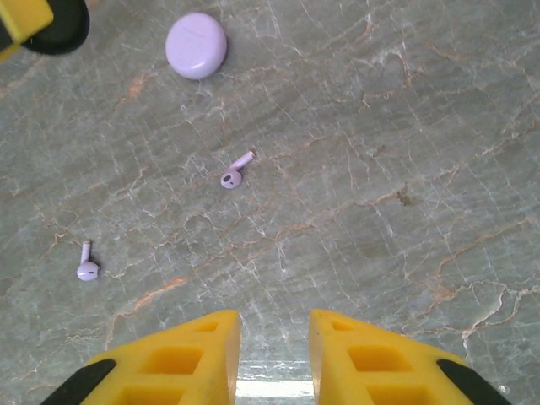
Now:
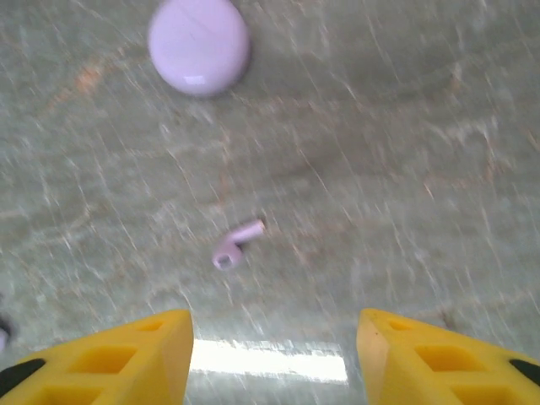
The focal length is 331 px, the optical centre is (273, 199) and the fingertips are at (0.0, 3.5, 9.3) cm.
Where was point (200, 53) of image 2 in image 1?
[195, 49]
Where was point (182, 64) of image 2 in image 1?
[187, 59]
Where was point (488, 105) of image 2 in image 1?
[396, 34]
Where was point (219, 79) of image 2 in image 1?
[210, 63]
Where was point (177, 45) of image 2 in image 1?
[182, 48]
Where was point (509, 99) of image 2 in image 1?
[411, 27]
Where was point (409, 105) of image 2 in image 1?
[340, 50]
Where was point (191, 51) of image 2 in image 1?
[190, 49]
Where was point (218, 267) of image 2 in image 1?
[225, 185]
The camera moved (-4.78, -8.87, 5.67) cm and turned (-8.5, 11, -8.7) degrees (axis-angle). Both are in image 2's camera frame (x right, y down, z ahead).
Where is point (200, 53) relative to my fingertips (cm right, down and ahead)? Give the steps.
In image 1: (195, 49)
Lens distortion: small
With the camera's turn undone = (195, 49) rotated by (8.5, -11, 8.7) degrees = (146, -45)
Parallax in y = -45 - 53 = -98 px
Pixels from centre = -45 - 199 = -244 px
Depth = (focal length · move down - pixels from centre · move ahead) / parallax = (331 · (-8.87) - (-244) · 5.67) / (-98) = (-2935.97 - (-1383.48)) / (-98) = -1552.49 / (-98) = 15.8 cm
Right of the camera = (x - centre x) · depth / focal length = (200 - 273) · 15.8 / 331 = -3.5 cm
Down from the camera = (y - centre y) · depth / focal length = (53 - 199) · 15.8 / 331 = -7.0 cm
Offset = (right, down, depth) - fingertips = (-3.5, -7.0, 15.8) - (0.0, 3.5, 9.3) = (-3.5, -10.5, 6.5) cm
Between the fingers? no
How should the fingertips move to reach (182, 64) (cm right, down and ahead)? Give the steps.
In image 1: (187, 59)
Lens distortion: small
With the camera's turn undone = (187, 59) rotated by (8.5, -11, 8.7) degrees = (135, -35)
Parallax in y = -35 - 64 = -99 px
Pixels from centre = -35 - 199 = -234 px
Depth = (focal length · move down - pixels from centre · move ahead) / parallax = (331 · (-8.87) - (-234) · 5.67) / (-99) = (-2935.97 - (-1326.78)) / (-99) = -1609.19 / (-99) = 16.3 cm
Right of the camera = (x - centre x) · depth / focal length = (182 - 273) · 16.3 / 331 = -4.5 cm
Down from the camera = (y - centre y) · depth / focal length = (64 - 199) · 16.3 / 331 = -6.6 cm
Offset = (right, down, depth) - fingertips = (-4.5, -6.6, 16.3) - (0.0, 3.5, 9.3) = (-4.5, -10.1, 7.0) cm
Between the fingers? no
